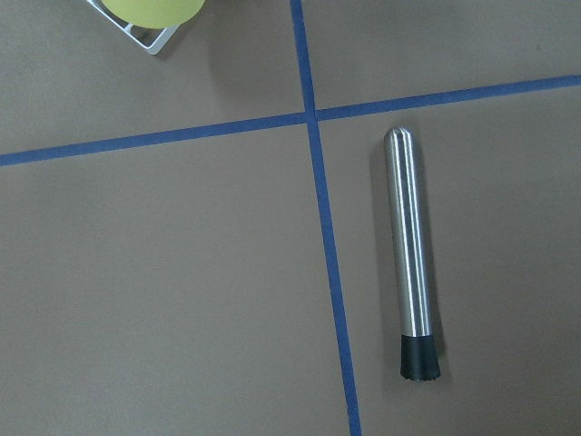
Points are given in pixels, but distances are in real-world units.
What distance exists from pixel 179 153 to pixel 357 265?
184mm

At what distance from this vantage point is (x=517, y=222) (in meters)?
0.37

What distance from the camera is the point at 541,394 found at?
370 mm

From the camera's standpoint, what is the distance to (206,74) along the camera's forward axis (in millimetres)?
369

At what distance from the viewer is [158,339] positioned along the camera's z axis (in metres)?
0.37

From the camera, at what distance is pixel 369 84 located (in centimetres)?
36.9

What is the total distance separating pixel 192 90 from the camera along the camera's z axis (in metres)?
0.37

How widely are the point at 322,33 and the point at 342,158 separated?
111 mm

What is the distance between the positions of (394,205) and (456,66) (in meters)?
0.13

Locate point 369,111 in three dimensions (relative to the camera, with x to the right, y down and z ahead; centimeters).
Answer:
(6.8, -9.5, 36.9)

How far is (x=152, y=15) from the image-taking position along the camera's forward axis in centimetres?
28.1

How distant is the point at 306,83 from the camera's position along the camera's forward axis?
0.37m

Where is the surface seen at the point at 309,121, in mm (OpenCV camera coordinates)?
(16, -87, 369)

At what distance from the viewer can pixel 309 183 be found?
37.0 centimetres

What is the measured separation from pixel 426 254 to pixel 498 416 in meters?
0.16

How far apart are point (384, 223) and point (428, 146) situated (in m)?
0.08

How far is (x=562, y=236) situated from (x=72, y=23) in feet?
1.54

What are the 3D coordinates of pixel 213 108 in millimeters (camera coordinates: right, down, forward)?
(-67, -98, 369)
